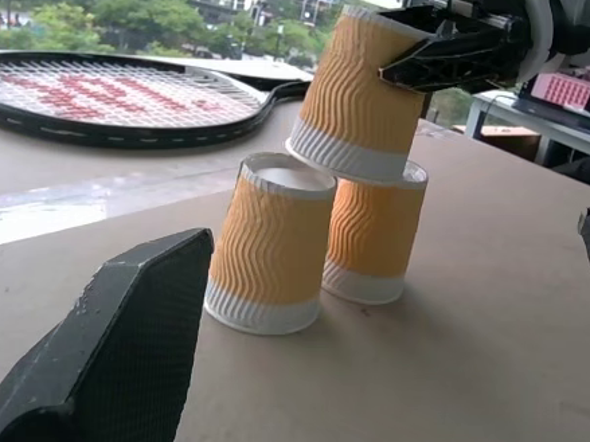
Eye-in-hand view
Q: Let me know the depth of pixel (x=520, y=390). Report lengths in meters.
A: Its depth is about 0.294 meters.
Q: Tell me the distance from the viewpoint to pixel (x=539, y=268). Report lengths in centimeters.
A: Somewhere near 44.1 centimeters.
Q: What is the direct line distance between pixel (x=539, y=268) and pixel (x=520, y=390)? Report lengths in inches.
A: My estimate is 7.0 inches.
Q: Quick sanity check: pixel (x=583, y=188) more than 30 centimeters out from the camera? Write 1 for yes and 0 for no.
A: 1
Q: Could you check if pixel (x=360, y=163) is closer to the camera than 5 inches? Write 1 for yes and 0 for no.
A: 0
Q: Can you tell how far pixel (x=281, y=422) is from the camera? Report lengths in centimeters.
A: It's about 23.8 centimeters away.
